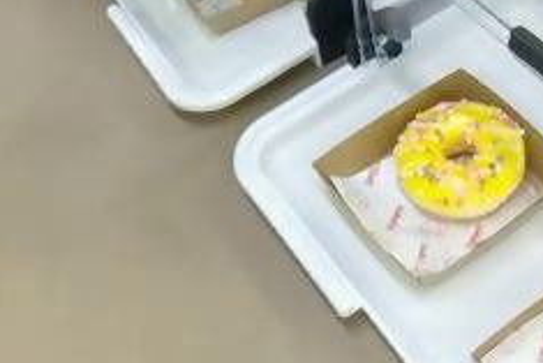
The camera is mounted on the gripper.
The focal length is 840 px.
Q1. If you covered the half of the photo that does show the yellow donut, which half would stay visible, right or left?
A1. Left.

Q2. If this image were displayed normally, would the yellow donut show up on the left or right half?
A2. Right.

